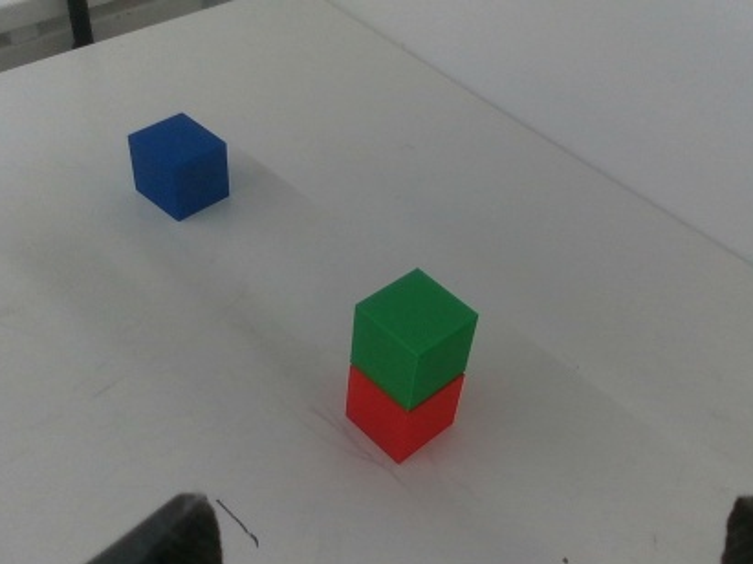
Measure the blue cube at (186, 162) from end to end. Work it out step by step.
Real span ≈ 7.6 cm
Endpoints: (137, 184), (226, 146)
Span in the image = √((226 - 137)² + (184 - 146)²) = 97 px
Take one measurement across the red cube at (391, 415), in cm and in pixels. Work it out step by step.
Real span ≈ 6.8 cm
Endpoints: (346, 412), (454, 420)
Span in the image = √((454 - 346)² + (420 - 412)²) = 108 px
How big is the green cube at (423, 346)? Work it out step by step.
Real span ≈ 7.0 cm
Endpoints: (368, 298), (456, 375)
Span in the image = √((456 - 368)² + (375 - 298)²) = 117 px
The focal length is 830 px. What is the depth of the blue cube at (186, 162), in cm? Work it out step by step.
Depth = focal length · real span / span in the image = 830 · 7.6 / 97 = 65.0 cm
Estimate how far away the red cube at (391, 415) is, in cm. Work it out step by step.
Depth = focal length · real span / span in the image = 830 · 6.8 / 108 = 52.3 cm
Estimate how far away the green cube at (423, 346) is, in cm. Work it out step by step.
Depth = focal length · real span / span in the image = 830 · 7.0 / 117 = 49.7 cm
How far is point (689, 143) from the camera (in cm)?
68.1
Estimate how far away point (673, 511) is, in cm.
51.4
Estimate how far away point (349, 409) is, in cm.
52.1
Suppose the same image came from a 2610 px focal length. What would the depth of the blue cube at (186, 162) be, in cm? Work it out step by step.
Depth = focal length · real span / span in the image = 2610 · 7.6 / 97 = 204.5 cm
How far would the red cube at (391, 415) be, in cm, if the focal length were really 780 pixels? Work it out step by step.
Depth = focal length · real span / span in the image = 780 · 6.8 / 108 = 49.1 cm
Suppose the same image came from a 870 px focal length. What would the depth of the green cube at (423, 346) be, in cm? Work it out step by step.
Depth = focal length · real span / span in the image = 870 · 7.0 / 117 = 52.1 cm
